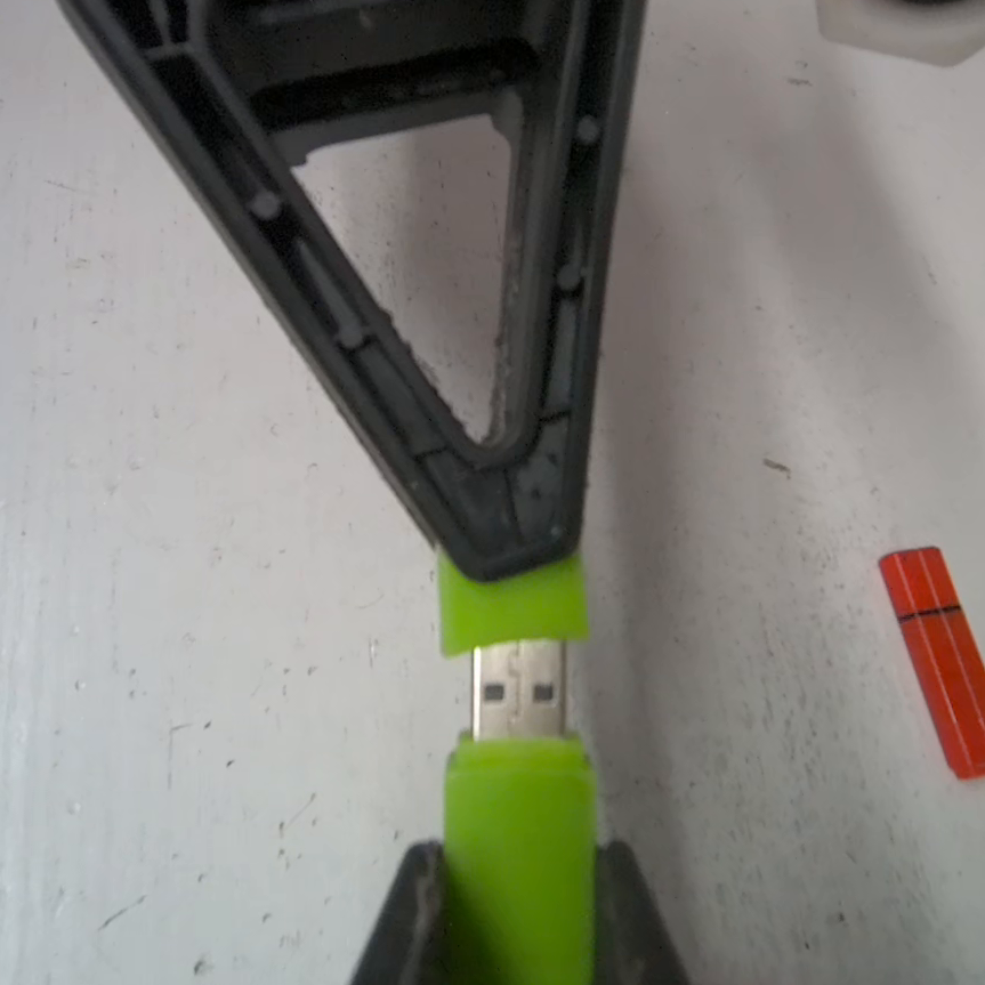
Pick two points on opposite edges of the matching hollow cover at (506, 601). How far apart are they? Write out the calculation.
True size ≈ 1.8 cm
Opposite edges: (440, 606), (586, 596)
Size in the image = √((586 - 440)² + (606 - 596)²) = 146 px
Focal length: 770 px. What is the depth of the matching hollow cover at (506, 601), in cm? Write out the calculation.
Depth = focal length · true size / size in the image = 770 · 1.8 / 146 = 9.5 cm
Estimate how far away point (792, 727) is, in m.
0.193
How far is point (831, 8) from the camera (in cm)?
11.9
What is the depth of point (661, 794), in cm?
17.9
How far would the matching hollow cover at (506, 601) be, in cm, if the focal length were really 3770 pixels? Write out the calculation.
Depth = focal length · true size / size in the image = 3770 · 1.8 / 146 = 46.5 cm
